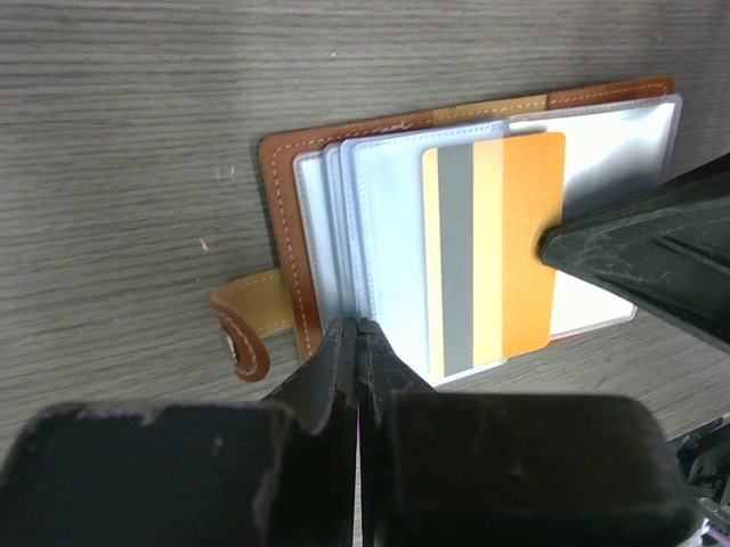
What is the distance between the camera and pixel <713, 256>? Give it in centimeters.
That's 14.3 cm.
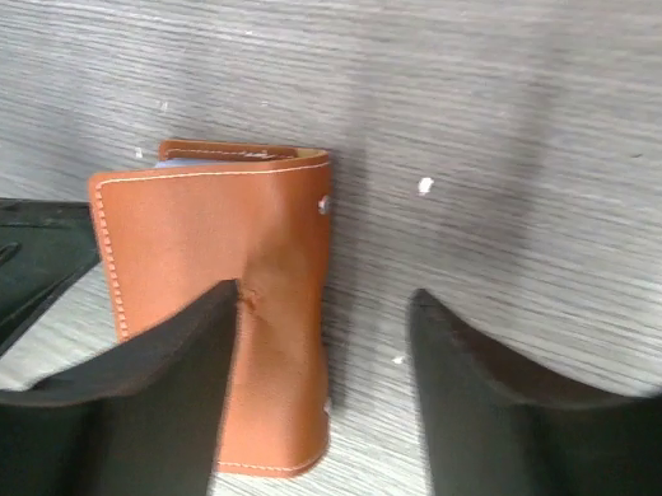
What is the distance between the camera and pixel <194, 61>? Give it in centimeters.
That's 17.5 cm.
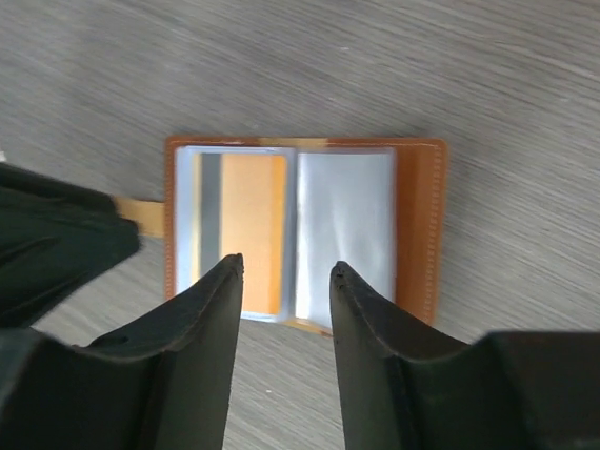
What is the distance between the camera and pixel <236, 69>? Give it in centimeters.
That's 22.5 cm.
